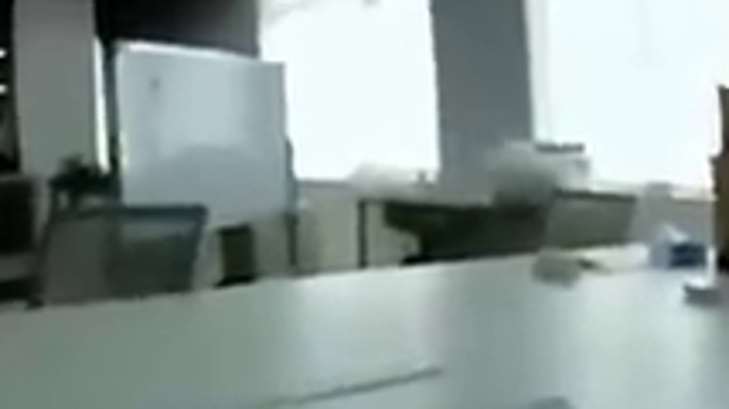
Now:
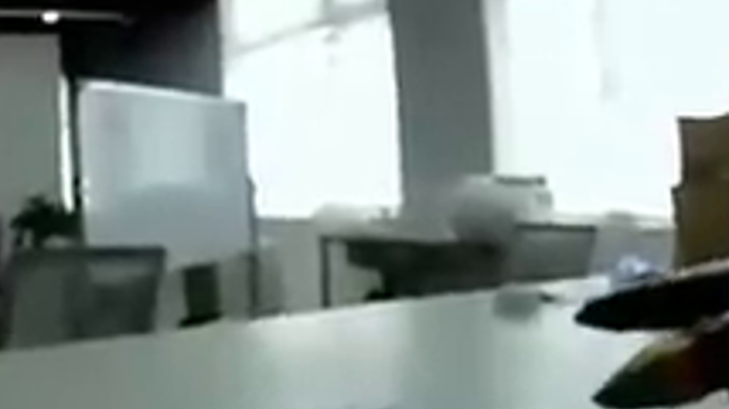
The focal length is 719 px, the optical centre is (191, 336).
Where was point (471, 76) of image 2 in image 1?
[510, 41]
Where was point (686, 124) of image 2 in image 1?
[727, 93]
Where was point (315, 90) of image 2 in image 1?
[352, 52]
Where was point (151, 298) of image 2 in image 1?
[190, 257]
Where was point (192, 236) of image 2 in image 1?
[230, 197]
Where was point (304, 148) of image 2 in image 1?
[342, 109]
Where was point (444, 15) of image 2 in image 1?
out of view
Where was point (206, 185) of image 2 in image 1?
[244, 146]
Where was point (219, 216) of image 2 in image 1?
[258, 177]
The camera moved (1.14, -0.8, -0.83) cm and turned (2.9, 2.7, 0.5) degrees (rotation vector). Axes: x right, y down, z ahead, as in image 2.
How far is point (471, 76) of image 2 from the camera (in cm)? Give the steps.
Same point in image 1: (510, 41)
Lens distortion: too large to triangulate
Depth by eye ≈ 293.4 cm
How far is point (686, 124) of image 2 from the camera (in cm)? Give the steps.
Same point in image 1: (727, 93)
Lens distortion: too large to triangulate
Depth by eye ≈ 135.3 cm
